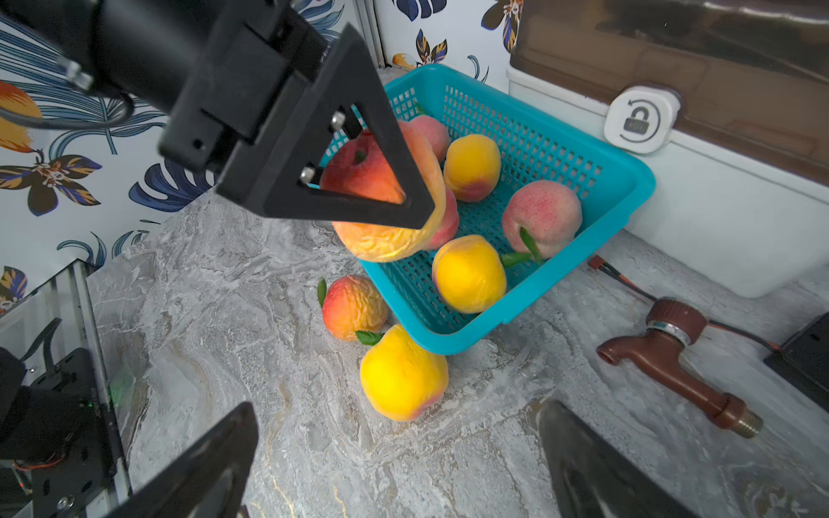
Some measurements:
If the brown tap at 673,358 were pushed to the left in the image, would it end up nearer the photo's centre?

yes

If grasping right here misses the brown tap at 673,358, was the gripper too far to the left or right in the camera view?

left

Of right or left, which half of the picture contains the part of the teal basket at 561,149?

right

